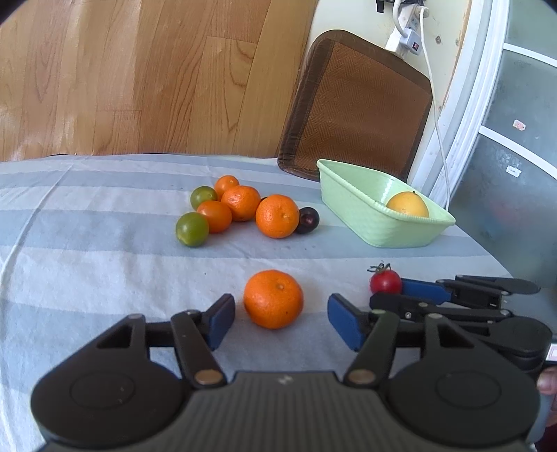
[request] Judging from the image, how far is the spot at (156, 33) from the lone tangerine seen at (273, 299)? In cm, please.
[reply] 44.3 centimetres.
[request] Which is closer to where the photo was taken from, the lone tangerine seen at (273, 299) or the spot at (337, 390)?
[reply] The spot at (337, 390).
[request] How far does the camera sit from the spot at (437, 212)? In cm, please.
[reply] 34.3 centimetres.
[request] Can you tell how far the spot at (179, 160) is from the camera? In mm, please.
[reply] 393 millimetres.
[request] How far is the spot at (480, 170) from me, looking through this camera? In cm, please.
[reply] 50.6 centimetres.
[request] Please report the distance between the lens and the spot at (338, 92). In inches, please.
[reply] 17.5 inches.
